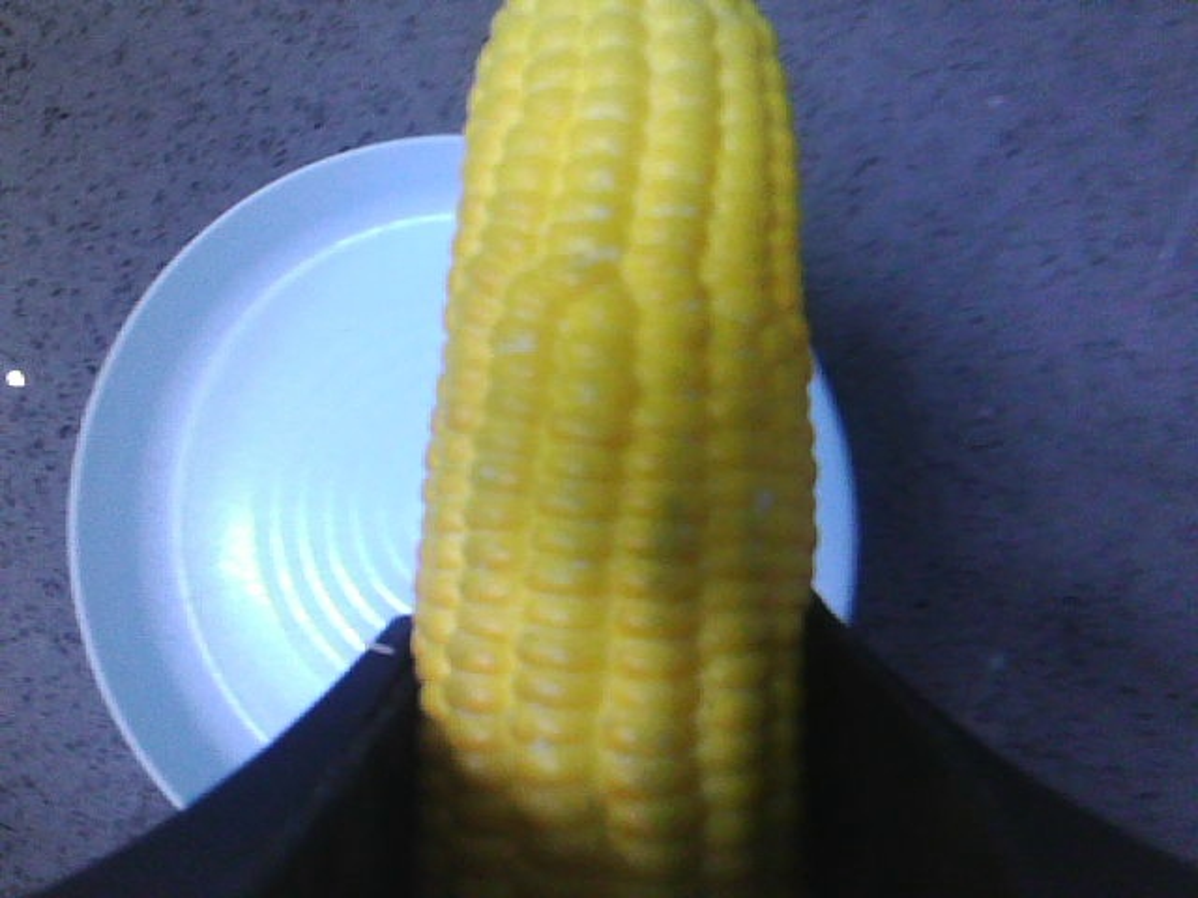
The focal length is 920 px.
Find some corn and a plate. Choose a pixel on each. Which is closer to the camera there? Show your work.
Corn: at (613, 584), depth ≈ 8.6 cm
Plate: at (248, 472), depth ≈ 23.8 cm
Depths: 8.6 < 23.8
Closer: corn
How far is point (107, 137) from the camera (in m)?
0.259
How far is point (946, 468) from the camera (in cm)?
22.7
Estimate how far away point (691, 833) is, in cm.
8.3
